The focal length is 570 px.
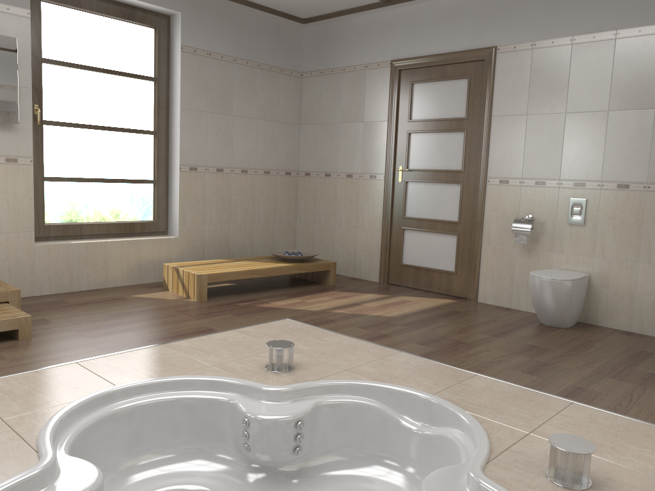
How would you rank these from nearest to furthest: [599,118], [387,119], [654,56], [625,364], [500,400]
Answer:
[500,400]
[625,364]
[654,56]
[599,118]
[387,119]

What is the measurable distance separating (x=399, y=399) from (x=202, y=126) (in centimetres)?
355

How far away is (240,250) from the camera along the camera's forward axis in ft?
19.1

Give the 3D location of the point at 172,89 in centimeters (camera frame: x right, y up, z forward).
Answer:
(-142, 144, 521)

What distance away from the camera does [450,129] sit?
16.4 feet

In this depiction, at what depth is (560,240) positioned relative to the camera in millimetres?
4376

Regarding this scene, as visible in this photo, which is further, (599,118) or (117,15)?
(117,15)

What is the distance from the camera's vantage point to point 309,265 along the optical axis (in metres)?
5.15

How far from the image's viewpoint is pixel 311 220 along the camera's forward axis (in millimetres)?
6198

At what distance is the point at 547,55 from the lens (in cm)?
436

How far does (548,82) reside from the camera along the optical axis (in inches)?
172

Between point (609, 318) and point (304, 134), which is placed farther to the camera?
point (304, 134)

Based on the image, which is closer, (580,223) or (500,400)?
(500,400)

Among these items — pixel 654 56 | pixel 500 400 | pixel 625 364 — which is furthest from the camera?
pixel 654 56

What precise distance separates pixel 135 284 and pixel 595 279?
3.76 meters

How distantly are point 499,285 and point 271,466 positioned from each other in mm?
2807

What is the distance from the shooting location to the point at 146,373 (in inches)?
111

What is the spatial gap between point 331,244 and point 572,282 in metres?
2.69

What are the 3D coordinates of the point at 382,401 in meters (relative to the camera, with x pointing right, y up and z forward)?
(0.27, -0.76, 2.75)

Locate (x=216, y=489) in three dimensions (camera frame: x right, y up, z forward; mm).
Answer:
(-496, -1091, 2536)

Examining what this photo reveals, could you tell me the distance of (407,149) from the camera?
209 inches

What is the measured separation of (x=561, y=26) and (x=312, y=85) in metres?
2.64

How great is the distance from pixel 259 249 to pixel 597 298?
3.29 meters
